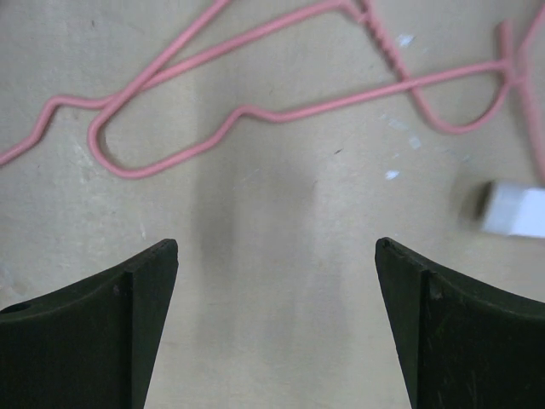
Is the white block @ (515, 210) farther from the camera than the spot at pixel (60, 49), or is it the other way around?
The white block @ (515, 210)
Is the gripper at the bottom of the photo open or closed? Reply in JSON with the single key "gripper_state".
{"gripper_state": "open"}
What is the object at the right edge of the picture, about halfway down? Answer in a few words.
A white block
For the spot at pixel (440, 159) and the spot at pixel (19, 210), whose distance to the camera is larger?
The spot at pixel (440, 159)
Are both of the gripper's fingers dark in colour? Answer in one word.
Yes
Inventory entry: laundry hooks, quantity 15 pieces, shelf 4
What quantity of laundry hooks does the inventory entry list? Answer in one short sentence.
The entry lists 15 pieces.
